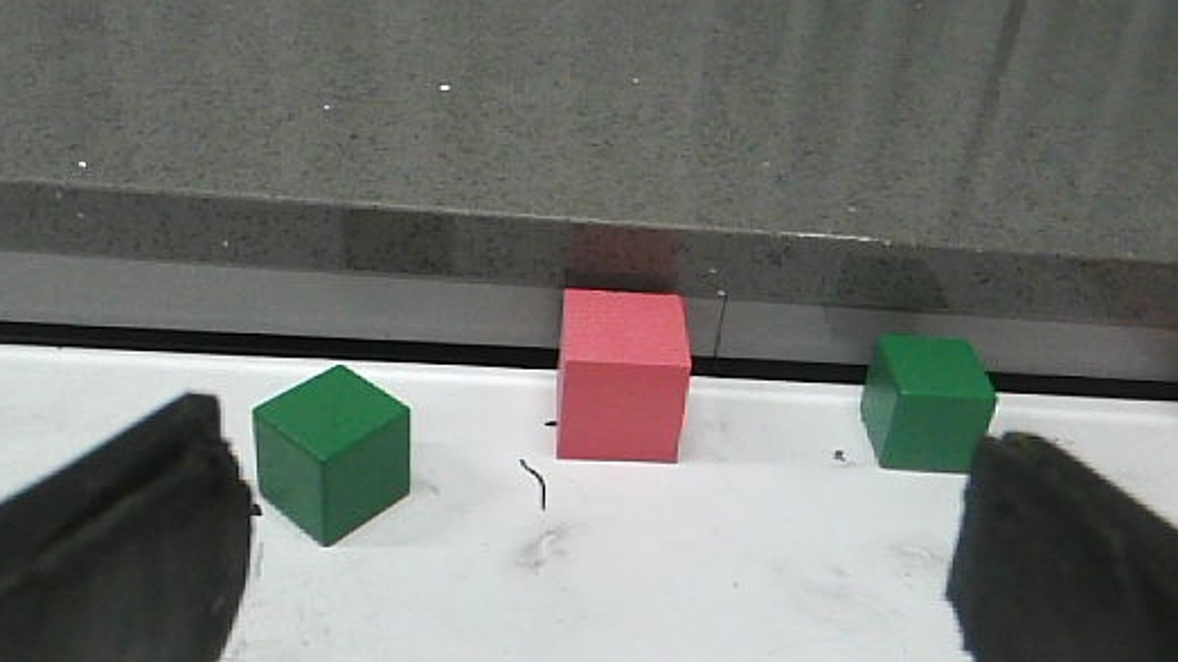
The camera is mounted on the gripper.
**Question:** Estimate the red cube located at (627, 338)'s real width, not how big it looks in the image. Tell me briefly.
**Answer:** To grasp the red cube located at (627, 338), the gripper must open about 0.060 metres.

